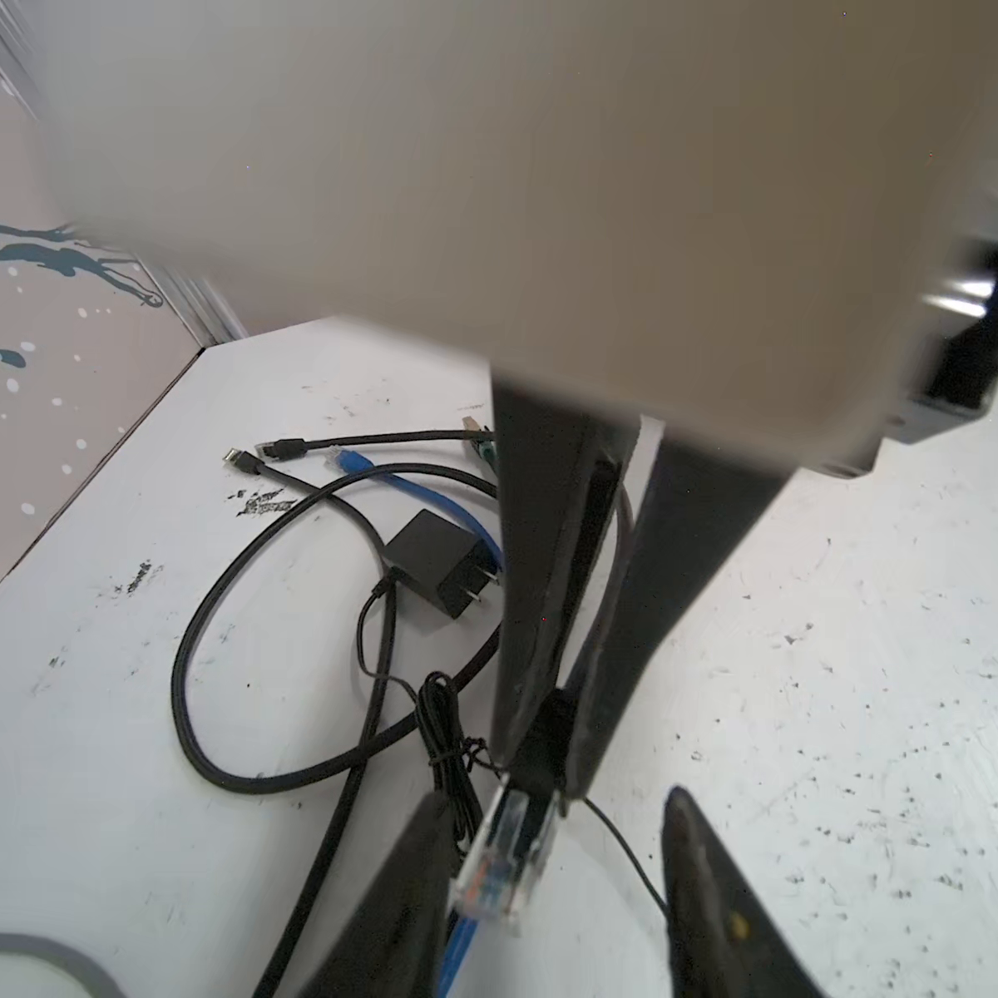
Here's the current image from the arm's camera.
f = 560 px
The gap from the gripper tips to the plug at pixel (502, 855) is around 1.1 cm.
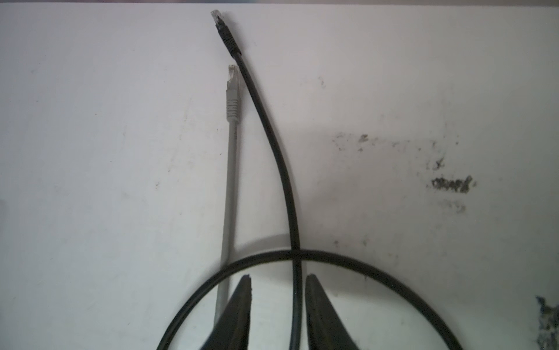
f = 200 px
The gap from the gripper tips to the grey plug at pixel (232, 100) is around 12.6 cm.
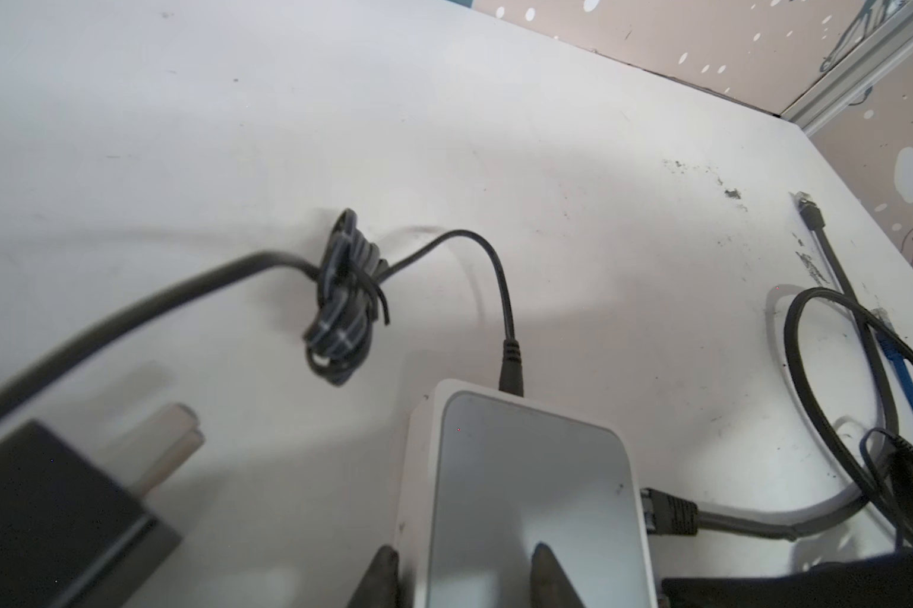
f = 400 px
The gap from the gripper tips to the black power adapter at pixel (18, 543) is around 7.6 cm.
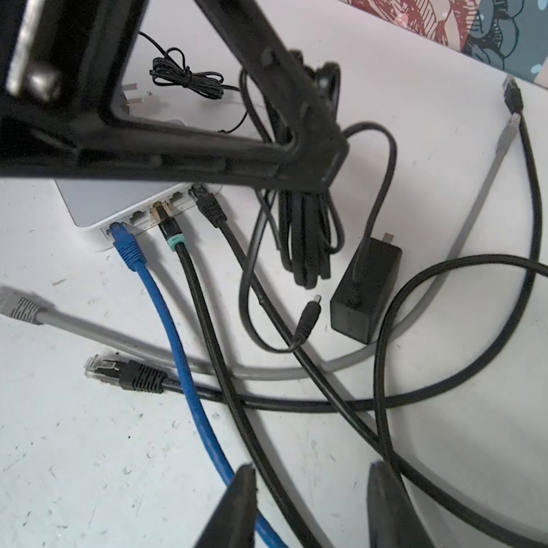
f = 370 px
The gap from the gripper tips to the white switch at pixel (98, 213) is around 22.2 cm.
